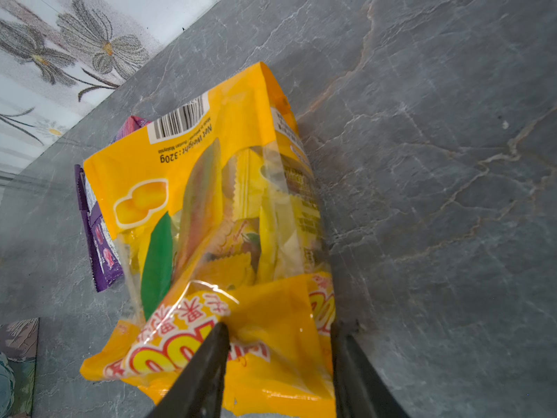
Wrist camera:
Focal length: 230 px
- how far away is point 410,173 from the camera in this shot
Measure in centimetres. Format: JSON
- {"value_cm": 12.6}
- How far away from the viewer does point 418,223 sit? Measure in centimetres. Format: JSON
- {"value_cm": 12.0}
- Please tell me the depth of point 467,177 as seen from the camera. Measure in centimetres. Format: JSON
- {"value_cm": 11.3}
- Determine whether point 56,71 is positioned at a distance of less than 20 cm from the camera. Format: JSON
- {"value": false}
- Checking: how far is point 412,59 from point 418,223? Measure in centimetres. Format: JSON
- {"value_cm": 8.9}
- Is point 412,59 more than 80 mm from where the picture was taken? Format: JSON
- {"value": true}
